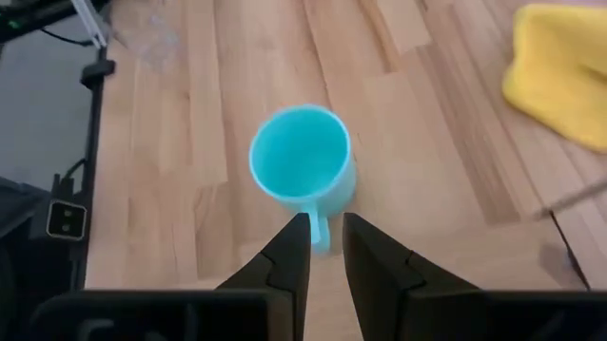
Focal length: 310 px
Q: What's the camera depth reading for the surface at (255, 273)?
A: It's roughly 2.5 inches from the lens.
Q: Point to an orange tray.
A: I can't see the orange tray here.
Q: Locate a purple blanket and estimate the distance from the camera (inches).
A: The camera can't see the purple blanket from here.
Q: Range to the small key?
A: I can't tell, because I don't see any small key.
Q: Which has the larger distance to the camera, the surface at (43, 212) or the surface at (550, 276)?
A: The farther one is the surface at (43, 212).
